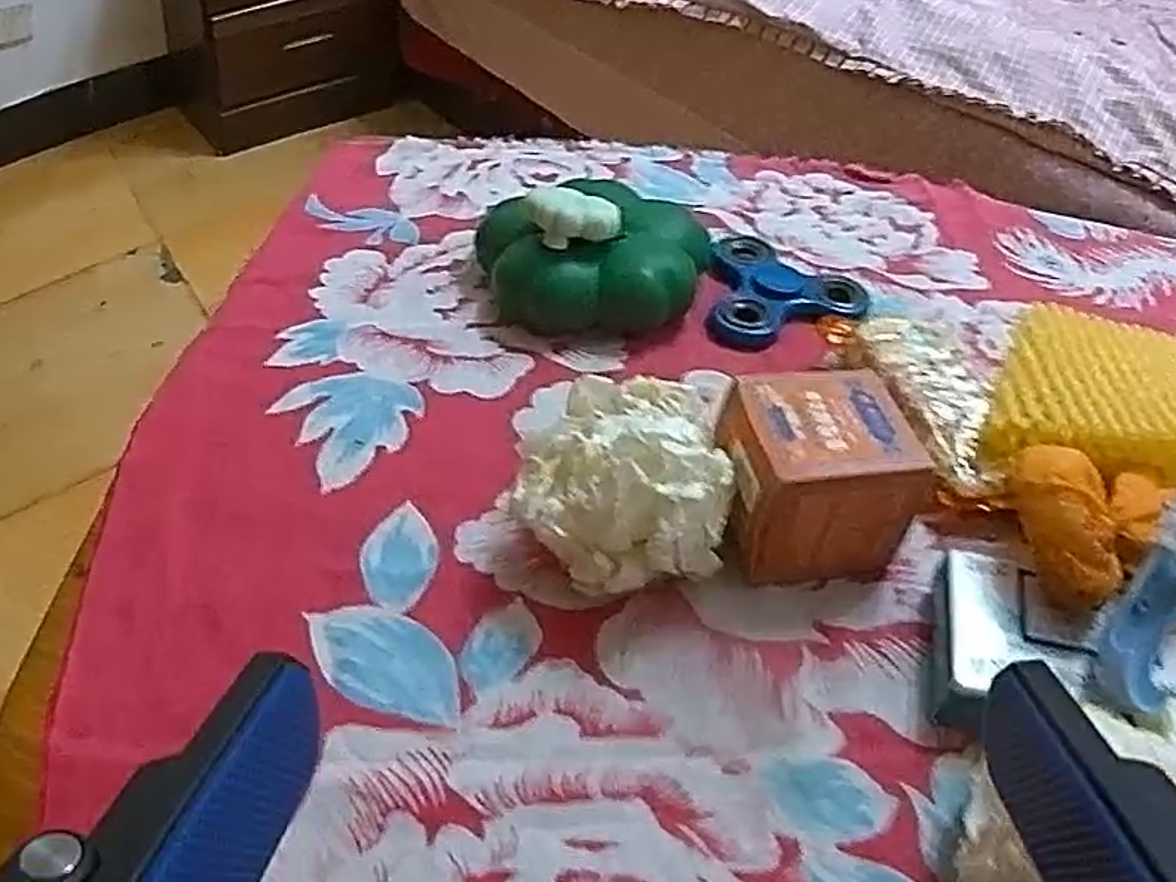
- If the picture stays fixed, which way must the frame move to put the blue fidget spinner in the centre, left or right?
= right
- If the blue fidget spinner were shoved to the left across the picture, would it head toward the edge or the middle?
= the middle
